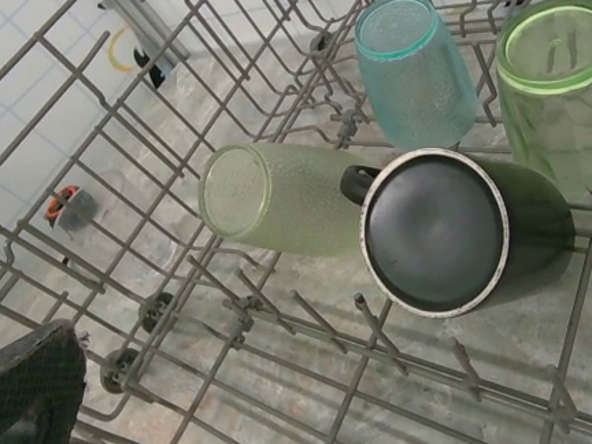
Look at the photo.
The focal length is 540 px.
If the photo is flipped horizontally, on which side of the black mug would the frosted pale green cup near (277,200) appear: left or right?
right

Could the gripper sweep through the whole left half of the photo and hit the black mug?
no

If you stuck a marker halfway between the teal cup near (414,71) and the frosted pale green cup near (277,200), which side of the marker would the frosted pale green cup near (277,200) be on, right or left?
left

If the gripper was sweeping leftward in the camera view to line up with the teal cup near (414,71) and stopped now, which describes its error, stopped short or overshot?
overshot

